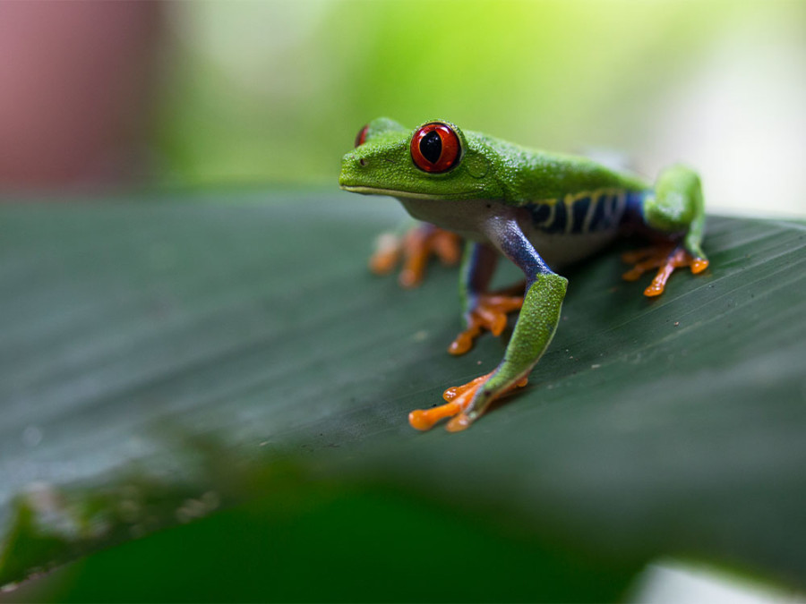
### Looking at this photo, what's the depth of the frog at (x=521, y=233)? In centimetres, please. Leave out the unit.
11.7

### Looking at this photo, what's the depth of pixel (x=292, y=263)? In centimetres, please. Leave out the unit.
14.7

### Looking at this photo, what's the depth of pixel (x=246, y=315)? In centimetres, please. Leave out the unit.
13.9

